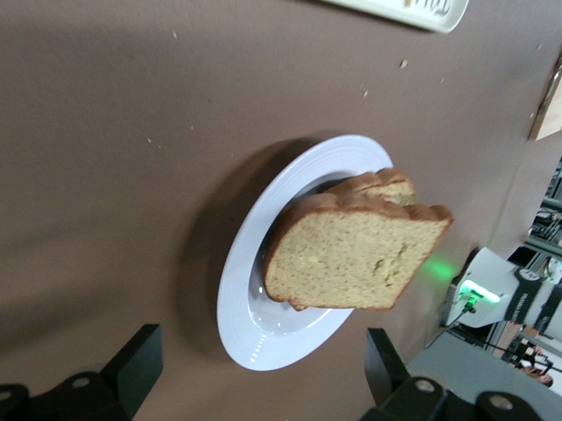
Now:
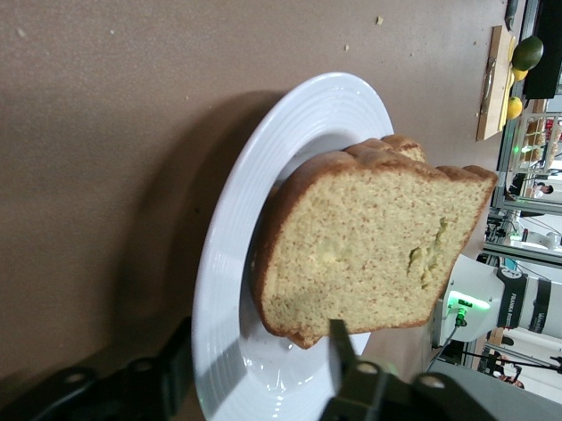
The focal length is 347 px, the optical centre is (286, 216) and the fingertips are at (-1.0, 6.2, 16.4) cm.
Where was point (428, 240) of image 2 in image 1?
[391, 256]
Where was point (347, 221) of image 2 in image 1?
[326, 240]
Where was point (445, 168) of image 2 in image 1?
[413, 207]
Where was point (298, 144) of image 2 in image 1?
[306, 183]
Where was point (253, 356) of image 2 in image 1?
[258, 310]
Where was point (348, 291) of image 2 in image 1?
[326, 281]
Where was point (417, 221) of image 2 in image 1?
[381, 244]
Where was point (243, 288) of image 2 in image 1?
[255, 269]
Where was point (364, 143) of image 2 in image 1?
[361, 176]
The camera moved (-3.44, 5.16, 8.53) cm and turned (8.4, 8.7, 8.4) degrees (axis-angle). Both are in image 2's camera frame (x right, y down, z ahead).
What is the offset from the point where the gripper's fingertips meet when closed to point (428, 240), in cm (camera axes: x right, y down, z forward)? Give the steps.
Same point in image 1: (391, 256)
Lens distortion: small
Without the rotation = (391, 256) rotated by (-8.4, -8.7, -8.4) degrees = (346, 294)
Parallax in x = 346 - 428 = -82 px
Pixels from centre = 346 - 286 = 60 px
Depth = (focal length * move right - pixels from centre * move ahead) / parallax = (347 * (-3.44) - 60 * 8.53) / (-82) = (-1193.68 - 511.8) / (-82) = -1705.48 / (-82) = 20.8 cm
Right of the camera = (x - centre x) * depth / focal length = (428 - 286) * 20.8 / 347 = 8.5 cm
Down from the camera = (y - centre y) * depth / focal length = (240 - 216) * 20.8 / 347 = 1.4 cm
From the fingertips = (right, down, depth) - fingertips = (8.5, 1.4, 20.8) - (-1.0, 6.2, 16.4) = (9.5, -4.8, 4.4) cm
Between the fingers? no
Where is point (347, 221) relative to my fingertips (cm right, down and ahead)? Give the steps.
Same point in image 1: (326, 240)
Lens distortion: small
Without the rotation = (326, 240) rotated by (-8.4, -8.7, -8.4) degrees = (280, 289)
Parallax in y = 289 - 221 = 68 px
Pixels from centre = 289 - 216 = 73 px
Depth = (focal length * move down - pixels from centre * move ahead) / parallax = (347 * 5.16 - 73 * 8.53) / 68 = (1790.52 - 622.69) / 68 = 1167.83 / 68 = 17.2 cm
Right of the camera = (x - centre x) * depth / focal length = (347 - 286) * 17.2 / 347 = 3.0 cm
Down from the camera = (y - centre y) * depth / focal length = (221 - 216) * 17.2 / 347 = 0.2 cm
From the fingertips = (right, down, depth) - fingertips = (3.0, 0.2, 17.2) - (-1.0, 6.2, 16.4) = (4.0, -6.0, 0.8) cm
Between the fingers? no
